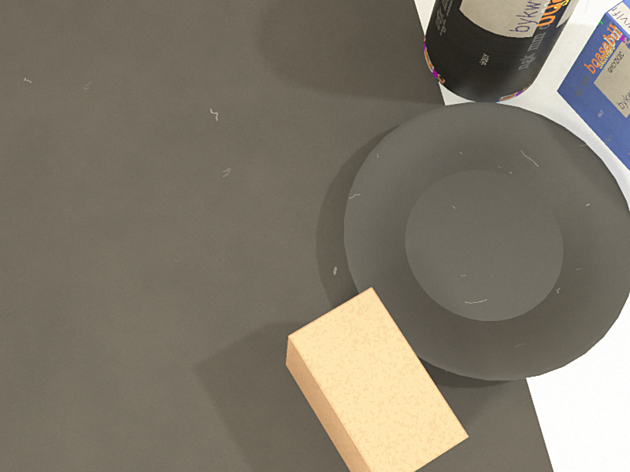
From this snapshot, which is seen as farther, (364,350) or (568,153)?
(568,153)

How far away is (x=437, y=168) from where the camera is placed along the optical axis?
470 mm

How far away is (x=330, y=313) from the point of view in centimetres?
38.7

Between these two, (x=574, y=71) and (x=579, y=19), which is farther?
(x=579, y=19)

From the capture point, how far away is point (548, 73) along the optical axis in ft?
1.642

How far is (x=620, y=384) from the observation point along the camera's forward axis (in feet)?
1.468

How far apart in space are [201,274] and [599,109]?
0.704ft

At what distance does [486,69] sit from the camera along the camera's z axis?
1.489 ft

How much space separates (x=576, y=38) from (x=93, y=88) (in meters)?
0.258

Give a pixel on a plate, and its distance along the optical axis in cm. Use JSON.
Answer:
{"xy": [491, 240], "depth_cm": 46.2}

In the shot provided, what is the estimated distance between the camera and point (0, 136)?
47.2cm

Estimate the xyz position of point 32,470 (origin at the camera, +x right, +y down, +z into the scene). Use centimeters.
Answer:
(-12.6, 10.4, 42.1)

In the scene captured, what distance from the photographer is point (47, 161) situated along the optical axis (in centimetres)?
46.9

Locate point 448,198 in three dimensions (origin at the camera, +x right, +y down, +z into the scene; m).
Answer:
(0.066, -0.019, 0.469)

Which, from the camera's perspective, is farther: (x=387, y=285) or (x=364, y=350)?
(x=387, y=285)

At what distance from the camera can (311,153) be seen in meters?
0.477

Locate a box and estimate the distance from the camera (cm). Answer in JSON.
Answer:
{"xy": [371, 389], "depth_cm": 37.8}

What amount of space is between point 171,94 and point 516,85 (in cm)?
17.5

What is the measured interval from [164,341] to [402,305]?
0.113 metres
